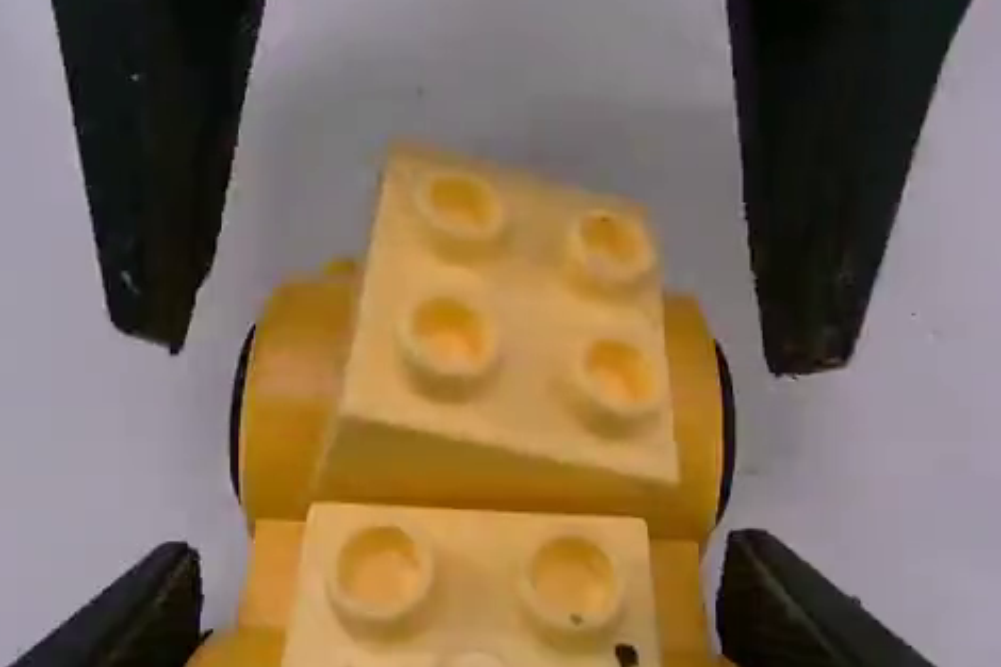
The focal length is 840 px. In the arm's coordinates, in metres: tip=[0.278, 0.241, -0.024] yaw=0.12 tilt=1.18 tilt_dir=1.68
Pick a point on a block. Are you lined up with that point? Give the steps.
Block: pixel (467, 644)
Going straight down, the gripper lands at: (468, 586)
Offset right in the picture ≈ -0.001 m
Offset up in the picture ≈ -0.013 m
Picture right, in the arm's axes = (cos(yaw), sin(yaw)) = (cos(0.12), sin(0.12)) = (0.993, 0.120)
Picture up, in the arm's axes = (-sin(yaw), cos(yaw)) = (-0.120, 0.993)
Move = offset right × picture right + offset up × picture up = -0.001 × (0.993, 0.120) + (-0.013) × (-0.120, 0.993) = (0.001, -0.013) m
Goal = tip + move = (0.278, 0.241) + (0.001, -0.013) = (0.279, 0.228) m
Distance to move = √(0.001² + (-0.013)²) = 0.013 m
Lined up (within 0.02 m)? 0.013 < 0.02, so yes
